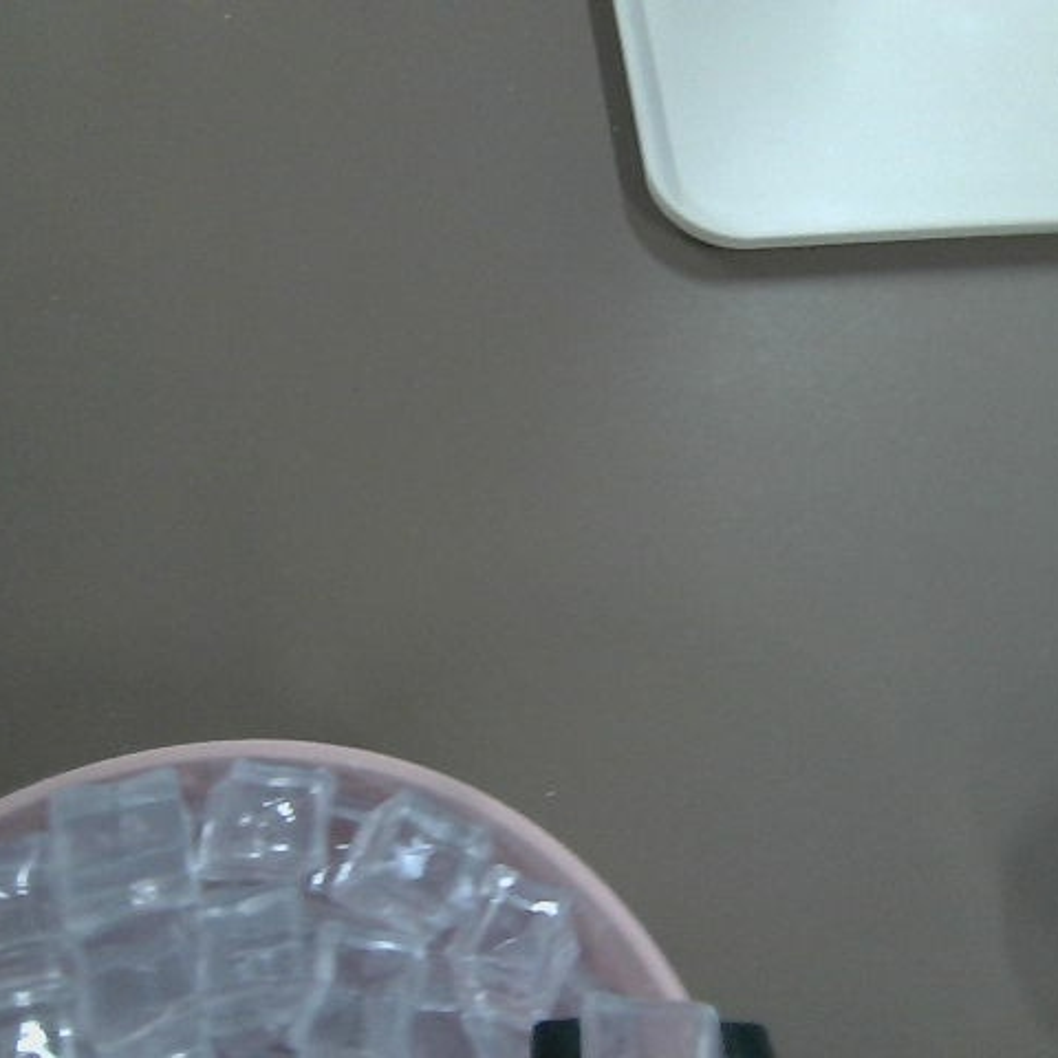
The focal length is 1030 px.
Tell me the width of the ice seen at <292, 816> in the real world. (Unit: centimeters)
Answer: 2.7cm
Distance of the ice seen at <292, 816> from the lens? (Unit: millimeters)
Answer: 224mm
